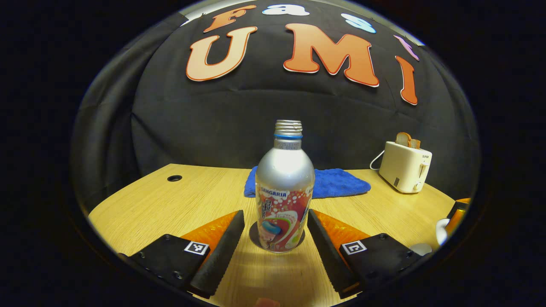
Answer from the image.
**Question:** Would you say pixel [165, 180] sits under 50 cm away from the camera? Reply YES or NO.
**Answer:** YES

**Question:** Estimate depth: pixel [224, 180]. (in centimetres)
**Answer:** approx. 37.5 cm

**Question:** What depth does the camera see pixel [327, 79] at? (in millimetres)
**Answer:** approx. 337 mm

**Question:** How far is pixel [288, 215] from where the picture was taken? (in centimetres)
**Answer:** approx. 11.4 cm

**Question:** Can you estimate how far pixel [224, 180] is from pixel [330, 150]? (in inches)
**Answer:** approx. 14.1 in

